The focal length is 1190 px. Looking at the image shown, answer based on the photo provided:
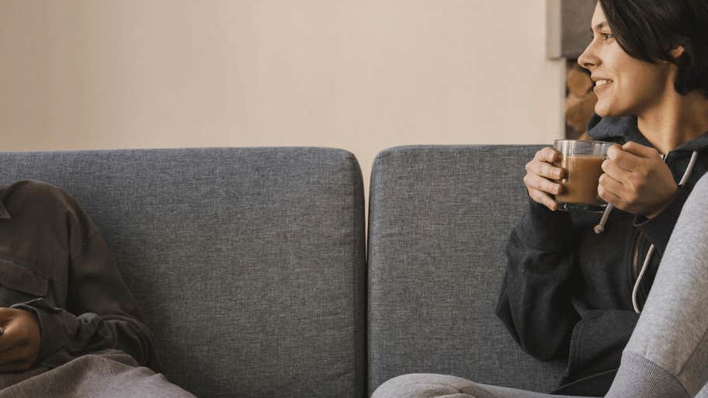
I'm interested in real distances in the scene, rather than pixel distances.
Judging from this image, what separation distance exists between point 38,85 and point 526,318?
2.70m

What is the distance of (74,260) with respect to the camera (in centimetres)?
171

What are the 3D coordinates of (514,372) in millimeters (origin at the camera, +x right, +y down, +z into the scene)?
(242, 263, 1784)

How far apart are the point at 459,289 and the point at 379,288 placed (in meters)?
0.12

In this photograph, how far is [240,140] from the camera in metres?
4.03

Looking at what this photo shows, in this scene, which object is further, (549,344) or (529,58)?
(529,58)

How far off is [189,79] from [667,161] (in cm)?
256

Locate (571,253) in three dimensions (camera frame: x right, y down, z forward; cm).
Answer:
(31, 8, 172)

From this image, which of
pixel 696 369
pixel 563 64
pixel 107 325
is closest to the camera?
pixel 696 369

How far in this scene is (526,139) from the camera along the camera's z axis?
395 cm

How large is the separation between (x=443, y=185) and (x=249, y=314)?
1.19ft

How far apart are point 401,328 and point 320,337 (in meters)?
0.13

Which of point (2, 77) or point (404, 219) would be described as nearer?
point (404, 219)

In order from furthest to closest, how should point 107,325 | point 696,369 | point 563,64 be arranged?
point 563,64, point 107,325, point 696,369

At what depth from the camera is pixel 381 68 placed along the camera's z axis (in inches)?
158

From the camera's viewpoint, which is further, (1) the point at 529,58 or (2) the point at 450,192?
(1) the point at 529,58

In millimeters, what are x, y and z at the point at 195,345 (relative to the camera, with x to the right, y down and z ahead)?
(-244, 225, 1804)

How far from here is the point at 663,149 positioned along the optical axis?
1725 mm

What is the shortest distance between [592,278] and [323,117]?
2.39m

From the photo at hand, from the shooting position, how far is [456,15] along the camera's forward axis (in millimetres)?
4014

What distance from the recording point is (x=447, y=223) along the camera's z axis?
184 cm

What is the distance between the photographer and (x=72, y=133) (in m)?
4.01

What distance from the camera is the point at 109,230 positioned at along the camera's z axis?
6.06 feet
